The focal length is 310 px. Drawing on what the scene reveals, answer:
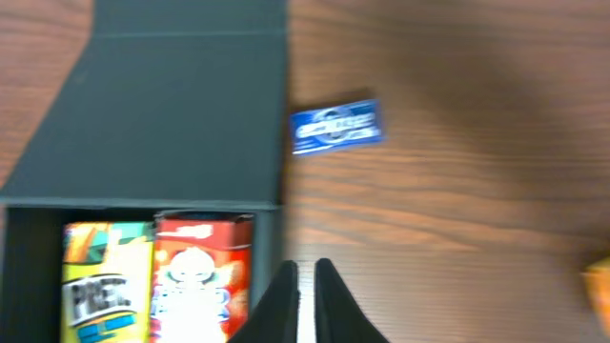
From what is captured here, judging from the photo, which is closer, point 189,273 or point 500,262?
point 189,273

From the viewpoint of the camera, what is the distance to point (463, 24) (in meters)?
0.294

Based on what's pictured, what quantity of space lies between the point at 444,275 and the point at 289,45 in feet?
0.856

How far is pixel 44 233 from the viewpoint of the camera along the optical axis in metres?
0.253

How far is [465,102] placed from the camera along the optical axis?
29.0 centimetres

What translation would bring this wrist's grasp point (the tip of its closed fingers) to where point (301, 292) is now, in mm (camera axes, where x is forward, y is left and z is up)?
(190, 0, -78)

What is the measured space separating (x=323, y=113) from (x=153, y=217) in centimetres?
17.6

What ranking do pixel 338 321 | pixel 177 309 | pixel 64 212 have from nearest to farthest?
pixel 338 321, pixel 177 309, pixel 64 212

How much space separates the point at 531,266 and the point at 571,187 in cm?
8.1

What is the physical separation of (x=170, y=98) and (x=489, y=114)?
11.40 inches

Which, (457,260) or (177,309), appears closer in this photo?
(177,309)

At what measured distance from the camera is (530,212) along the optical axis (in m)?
0.280

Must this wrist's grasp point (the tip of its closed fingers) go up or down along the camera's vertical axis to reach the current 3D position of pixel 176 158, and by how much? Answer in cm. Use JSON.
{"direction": "up", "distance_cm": 4.4}

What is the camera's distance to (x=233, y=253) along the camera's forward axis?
0.814 feet

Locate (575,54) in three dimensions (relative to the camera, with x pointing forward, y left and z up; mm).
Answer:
(287, -256, 108)

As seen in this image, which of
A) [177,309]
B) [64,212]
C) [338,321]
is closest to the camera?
[338,321]

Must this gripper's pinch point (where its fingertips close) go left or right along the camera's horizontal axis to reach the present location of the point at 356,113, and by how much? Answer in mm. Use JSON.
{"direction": "right", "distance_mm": 48}

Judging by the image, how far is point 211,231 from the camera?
246 millimetres

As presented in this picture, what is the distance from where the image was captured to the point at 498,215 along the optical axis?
28.1 cm

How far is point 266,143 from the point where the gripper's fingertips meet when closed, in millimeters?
155

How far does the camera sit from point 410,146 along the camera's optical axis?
28.9 centimetres

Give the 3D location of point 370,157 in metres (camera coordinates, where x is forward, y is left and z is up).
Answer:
(0.290, -0.064, 0.012)

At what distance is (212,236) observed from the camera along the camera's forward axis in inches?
9.67

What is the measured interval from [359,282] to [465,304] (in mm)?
97

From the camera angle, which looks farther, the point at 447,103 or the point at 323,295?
the point at 447,103

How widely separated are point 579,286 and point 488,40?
0.784 ft

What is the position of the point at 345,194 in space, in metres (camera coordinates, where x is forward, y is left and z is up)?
(0.289, -0.040, -0.023)
